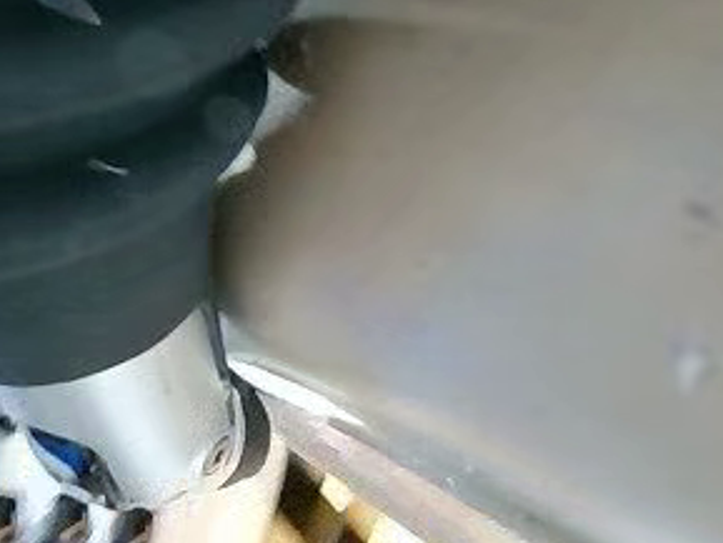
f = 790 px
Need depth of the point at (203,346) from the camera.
10.3 centimetres
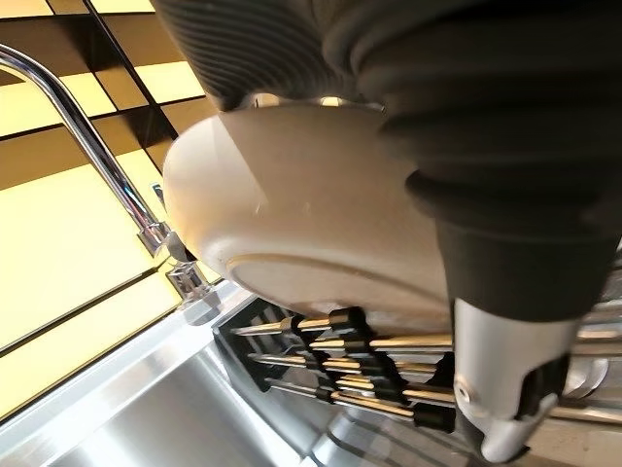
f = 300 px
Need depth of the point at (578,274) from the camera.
5.4 centimetres
